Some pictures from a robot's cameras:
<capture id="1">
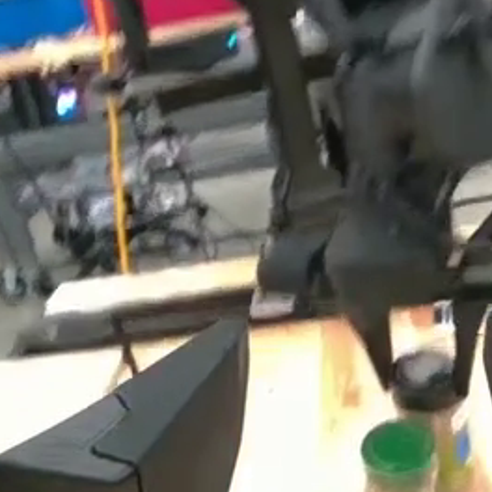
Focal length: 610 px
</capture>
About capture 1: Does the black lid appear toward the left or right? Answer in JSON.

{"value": "right"}

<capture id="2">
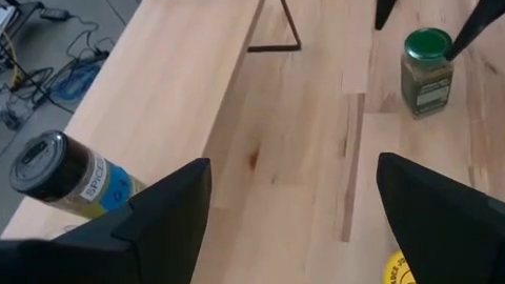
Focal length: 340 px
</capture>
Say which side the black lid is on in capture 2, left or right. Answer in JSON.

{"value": "left"}

